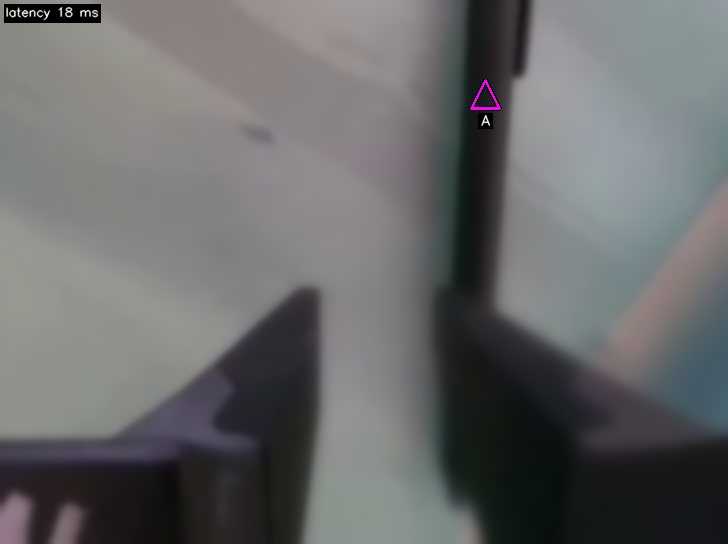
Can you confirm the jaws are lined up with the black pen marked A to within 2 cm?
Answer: No.
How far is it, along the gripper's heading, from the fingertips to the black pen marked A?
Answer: About 3 cm.
